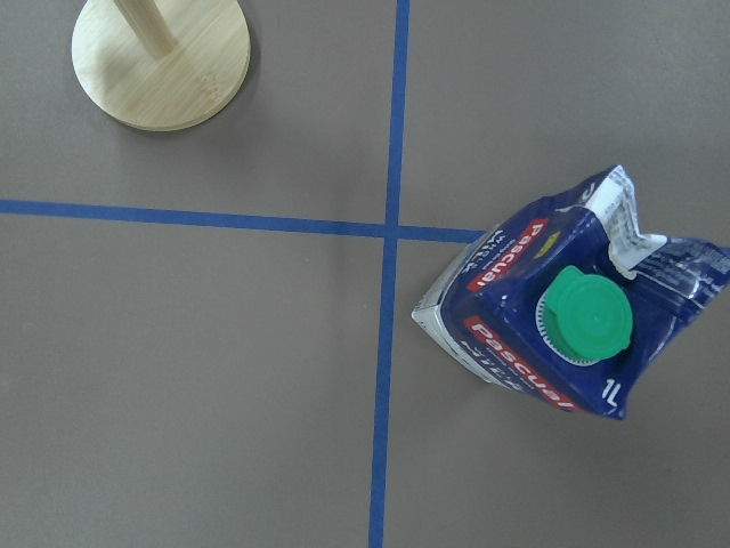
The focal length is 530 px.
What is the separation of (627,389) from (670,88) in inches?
12.51

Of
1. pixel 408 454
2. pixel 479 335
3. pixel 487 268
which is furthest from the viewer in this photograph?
pixel 408 454

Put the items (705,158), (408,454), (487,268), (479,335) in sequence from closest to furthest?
(479,335)
(487,268)
(408,454)
(705,158)

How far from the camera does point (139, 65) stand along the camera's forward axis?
37.8 centimetres

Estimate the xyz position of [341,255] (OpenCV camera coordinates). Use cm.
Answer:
(-1.7, -1.6, 38.2)

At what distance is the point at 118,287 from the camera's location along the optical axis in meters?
0.373

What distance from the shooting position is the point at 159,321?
14.64 inches

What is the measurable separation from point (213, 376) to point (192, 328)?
37mm

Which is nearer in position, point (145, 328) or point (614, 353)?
point (614, 353)

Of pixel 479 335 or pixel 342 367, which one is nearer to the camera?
pixel 479 335

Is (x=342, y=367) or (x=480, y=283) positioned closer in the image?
(x=480, y=283)

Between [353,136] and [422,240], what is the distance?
0.303 feet

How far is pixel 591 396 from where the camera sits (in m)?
0.193

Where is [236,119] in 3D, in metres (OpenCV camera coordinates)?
(-0.095, -0.116, 0.389)

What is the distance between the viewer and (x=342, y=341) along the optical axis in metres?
0.376

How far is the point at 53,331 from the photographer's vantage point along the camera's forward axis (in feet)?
1.208

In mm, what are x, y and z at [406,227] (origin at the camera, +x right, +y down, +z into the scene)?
(30, -36, 387)

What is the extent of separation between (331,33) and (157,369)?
0.276m

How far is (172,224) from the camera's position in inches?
14.93

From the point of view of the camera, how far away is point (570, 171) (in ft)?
1.301

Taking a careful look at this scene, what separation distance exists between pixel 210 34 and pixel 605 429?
400 mm

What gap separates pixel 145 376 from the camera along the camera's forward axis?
14.47 inches

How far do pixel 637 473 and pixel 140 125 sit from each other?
0.429 m
